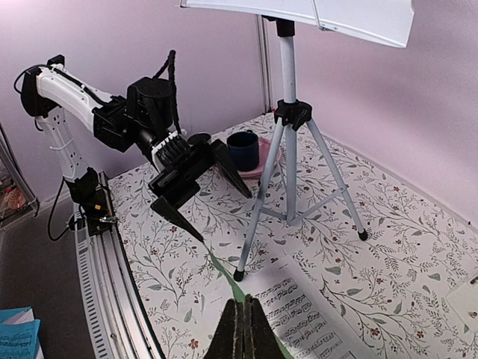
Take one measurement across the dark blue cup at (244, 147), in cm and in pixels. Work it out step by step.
Actual size ≈ 11.8 cm
Opposite edges: (241, 131), (248, 170)
Apparent size = √((248 − 241)² + (170 − 131)²) = 40 px
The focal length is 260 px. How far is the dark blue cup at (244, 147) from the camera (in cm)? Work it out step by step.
Depth = focal length × actual size / apparent size = 260 × 11.8 / 40 = 76.7 cm
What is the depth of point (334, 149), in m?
0.771
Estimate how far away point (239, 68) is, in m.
0.939
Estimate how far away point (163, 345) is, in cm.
37.2
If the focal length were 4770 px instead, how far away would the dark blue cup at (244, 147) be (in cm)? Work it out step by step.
Depth = focal length × actual size / apparent size = 4770 × 11.8 / 40 = 1407.2 cm
